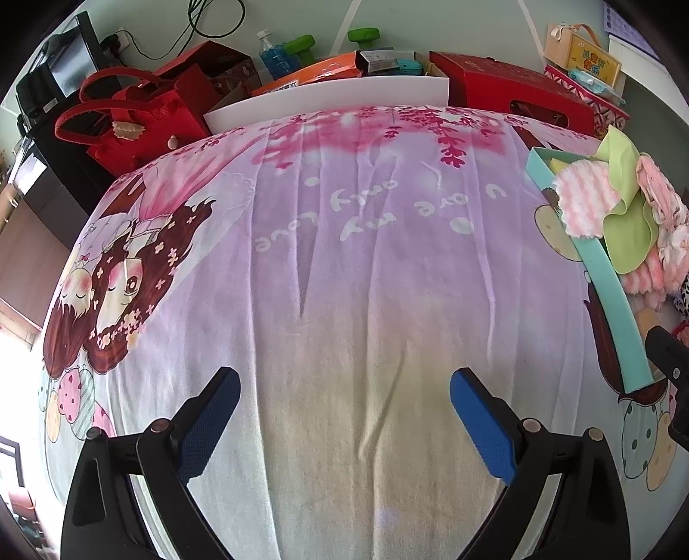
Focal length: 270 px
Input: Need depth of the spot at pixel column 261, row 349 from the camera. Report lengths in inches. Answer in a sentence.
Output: The spot at pixel column 261, row 349 is at a depth of 6 inches.
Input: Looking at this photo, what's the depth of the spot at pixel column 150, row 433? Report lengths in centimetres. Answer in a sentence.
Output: The camera is separated from the spot at pixel column 150, row 433 by 6 centimetres.
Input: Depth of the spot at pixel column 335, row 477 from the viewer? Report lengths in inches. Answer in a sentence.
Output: In camera coordinates, the spot at pixel column 335, row 477 has a depth of 4 inches.
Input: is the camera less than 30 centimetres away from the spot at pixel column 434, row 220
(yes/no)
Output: Yes
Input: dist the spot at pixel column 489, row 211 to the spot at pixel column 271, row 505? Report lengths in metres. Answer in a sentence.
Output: A straight line from the spot at pixel column 489, row 211 to the spot at pixel column 271, row 505 would be 0.25 metres long.
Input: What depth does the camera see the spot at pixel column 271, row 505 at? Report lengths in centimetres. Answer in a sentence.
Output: From the lens, the spot at pixel column 271, row 505 is about 10 centimetres away.
